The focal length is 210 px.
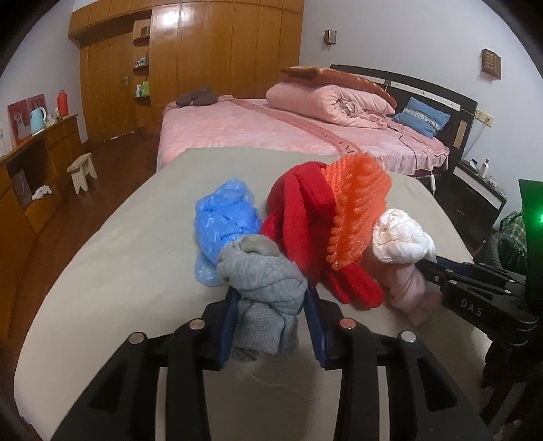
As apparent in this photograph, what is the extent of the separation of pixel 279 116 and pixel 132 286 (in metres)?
1.087

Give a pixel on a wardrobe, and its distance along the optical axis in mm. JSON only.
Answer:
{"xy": [204, 58], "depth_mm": 2033}

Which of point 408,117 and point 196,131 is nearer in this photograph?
point 196,131

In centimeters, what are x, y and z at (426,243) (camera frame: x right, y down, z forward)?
(13.2, 1.0, 14.1)

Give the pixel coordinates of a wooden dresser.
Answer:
[30,169]

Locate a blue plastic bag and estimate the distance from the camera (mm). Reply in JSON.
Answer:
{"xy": [222, 224], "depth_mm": 184}

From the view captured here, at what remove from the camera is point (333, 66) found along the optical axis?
2022 millimetres

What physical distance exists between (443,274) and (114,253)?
329 millimetres

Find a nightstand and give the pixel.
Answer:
(482, 193)

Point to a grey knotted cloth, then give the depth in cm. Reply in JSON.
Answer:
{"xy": [261, 277], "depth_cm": 9.6}

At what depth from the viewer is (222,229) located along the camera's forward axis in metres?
0.181

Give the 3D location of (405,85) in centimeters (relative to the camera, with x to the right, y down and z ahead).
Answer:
(129.9, -141.0, 132.2)

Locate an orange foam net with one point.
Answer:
[360, 210]

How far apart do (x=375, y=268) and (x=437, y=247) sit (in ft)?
0.502

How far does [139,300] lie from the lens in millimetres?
151

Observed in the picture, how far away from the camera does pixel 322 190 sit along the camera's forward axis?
0.167 m

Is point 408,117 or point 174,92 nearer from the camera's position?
point 408,117

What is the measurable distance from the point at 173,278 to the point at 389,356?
179 millimetres

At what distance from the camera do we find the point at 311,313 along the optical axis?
91mm

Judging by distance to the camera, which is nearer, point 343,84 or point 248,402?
point 248,402

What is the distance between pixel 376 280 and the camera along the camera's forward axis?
0.179 meters

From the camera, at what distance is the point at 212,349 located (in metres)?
0.065

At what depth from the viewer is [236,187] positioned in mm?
215
